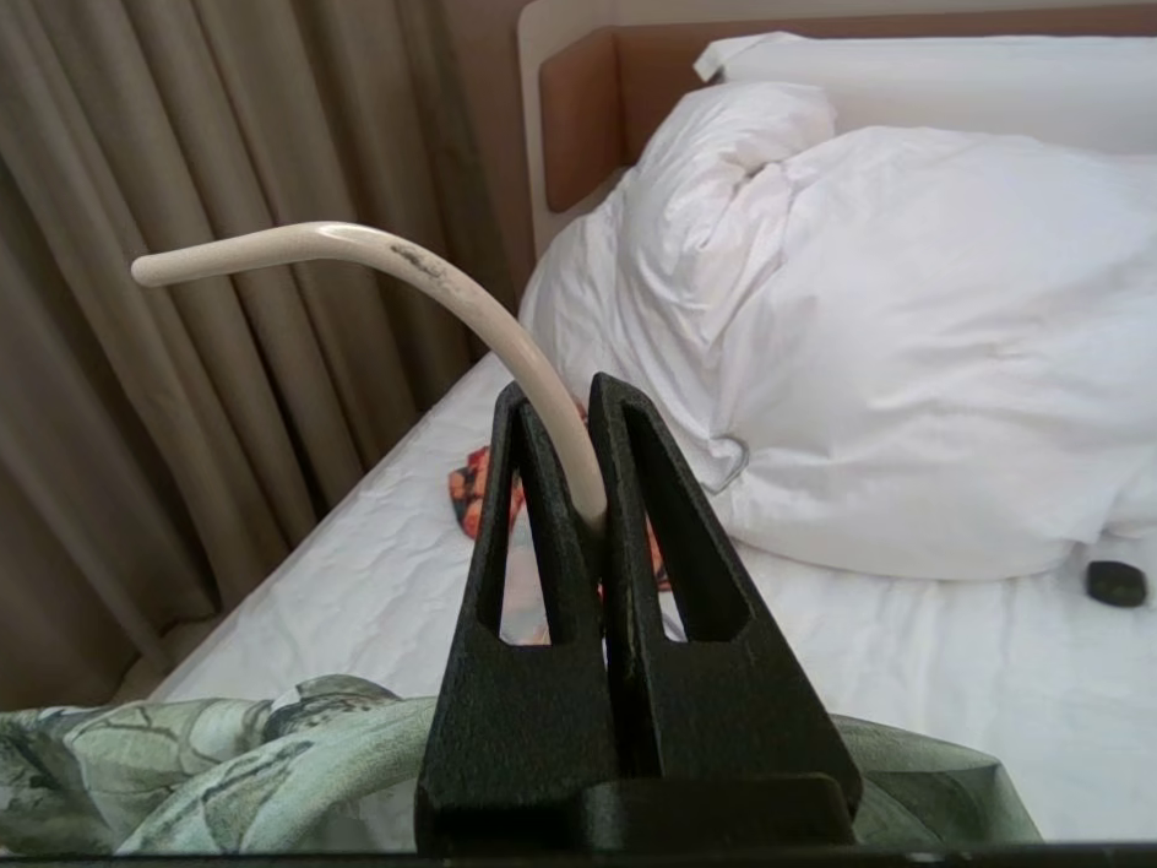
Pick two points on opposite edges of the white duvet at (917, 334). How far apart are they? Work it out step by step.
Real size ~ 57.3 cm
Edge pixels: (880, 573), (949, 132)
Size in pixels = sqrt((949 - 880)**2 + (573 - 132)**2) = 446 px
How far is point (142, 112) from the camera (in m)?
1.468
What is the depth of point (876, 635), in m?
0.919
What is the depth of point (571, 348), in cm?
127.8
